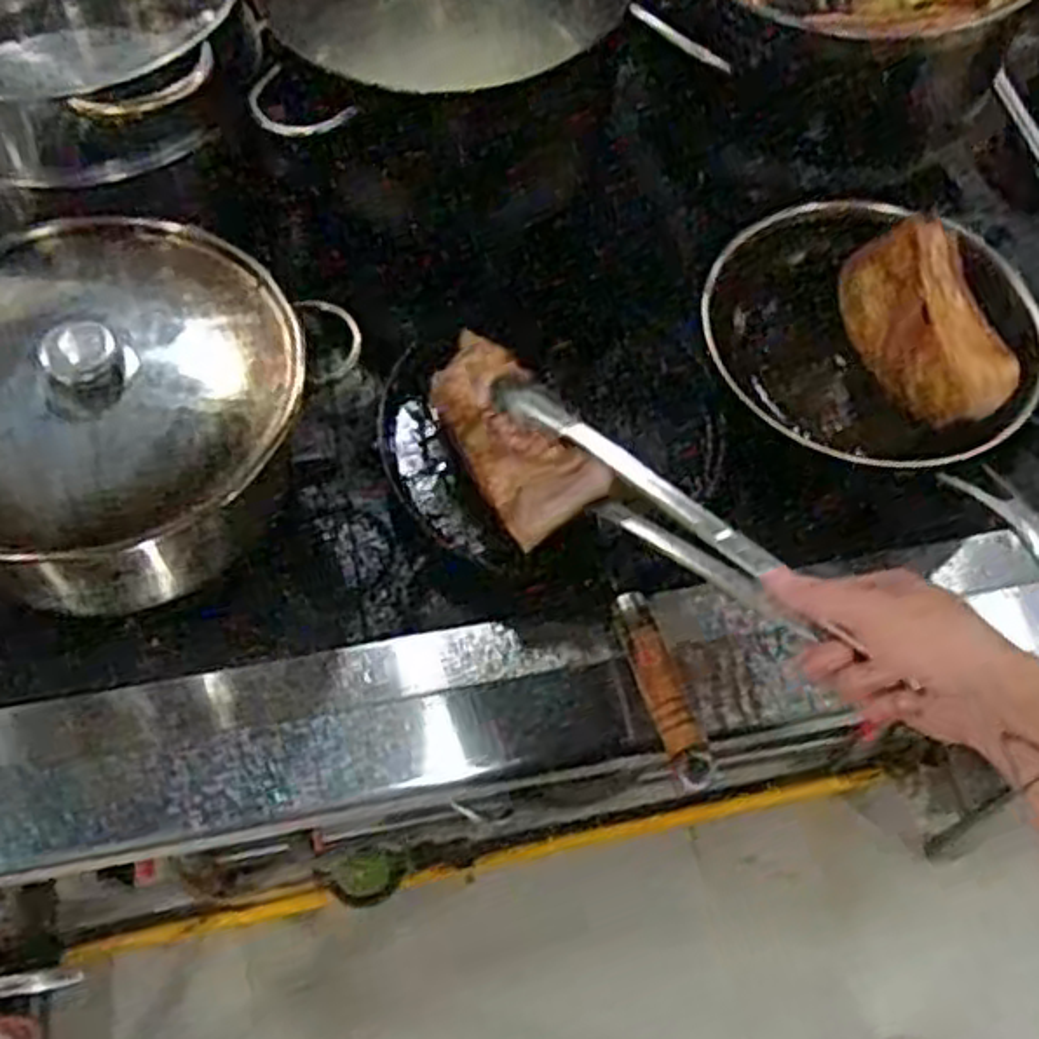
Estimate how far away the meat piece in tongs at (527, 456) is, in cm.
74.1
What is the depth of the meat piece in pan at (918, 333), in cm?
79.4
